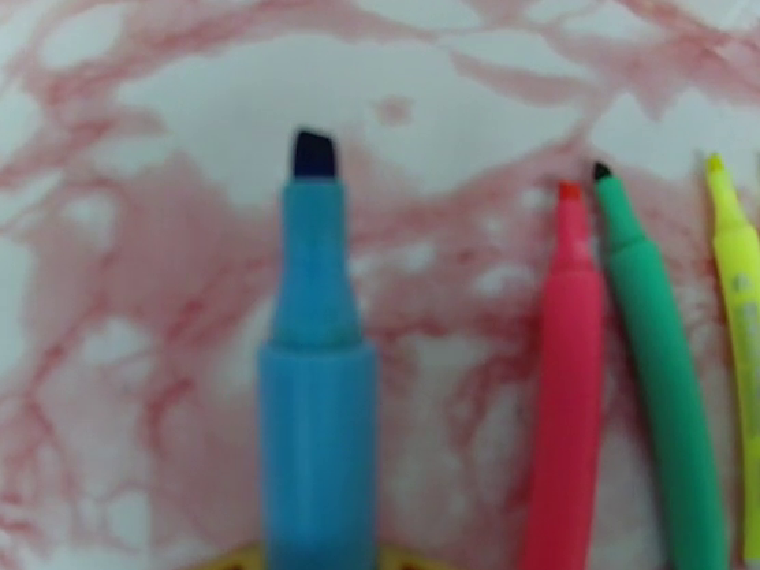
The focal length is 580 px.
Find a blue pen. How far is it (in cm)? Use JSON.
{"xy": [317, 361], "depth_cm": 6.4}
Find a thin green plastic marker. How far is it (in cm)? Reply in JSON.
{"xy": [689, 485], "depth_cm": 10.9}
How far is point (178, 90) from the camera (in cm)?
15.0
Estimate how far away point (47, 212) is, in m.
0.140
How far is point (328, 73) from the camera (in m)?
0.152
